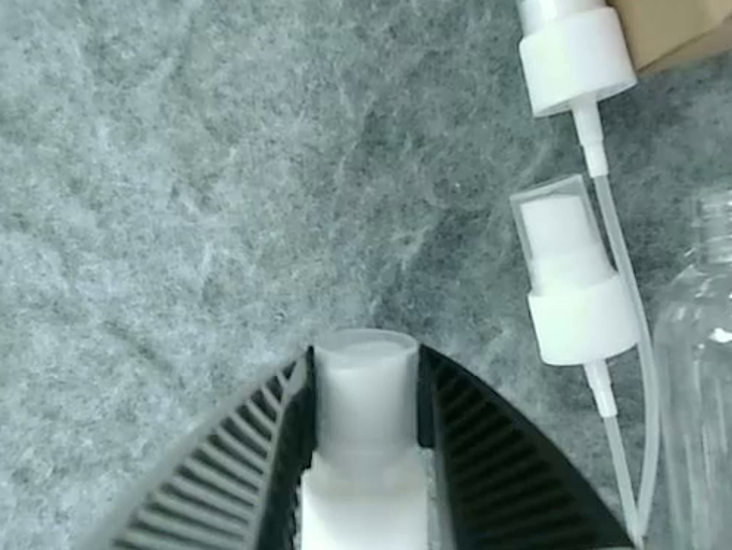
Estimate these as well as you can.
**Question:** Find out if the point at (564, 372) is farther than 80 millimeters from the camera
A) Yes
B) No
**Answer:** A

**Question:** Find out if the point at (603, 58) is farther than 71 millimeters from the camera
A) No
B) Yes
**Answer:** B

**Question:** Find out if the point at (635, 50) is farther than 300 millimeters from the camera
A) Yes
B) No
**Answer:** B

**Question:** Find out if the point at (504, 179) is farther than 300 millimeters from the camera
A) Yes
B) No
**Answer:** B

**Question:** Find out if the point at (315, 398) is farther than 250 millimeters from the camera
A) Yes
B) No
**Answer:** B

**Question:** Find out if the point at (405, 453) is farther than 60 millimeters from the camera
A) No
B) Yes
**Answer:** B

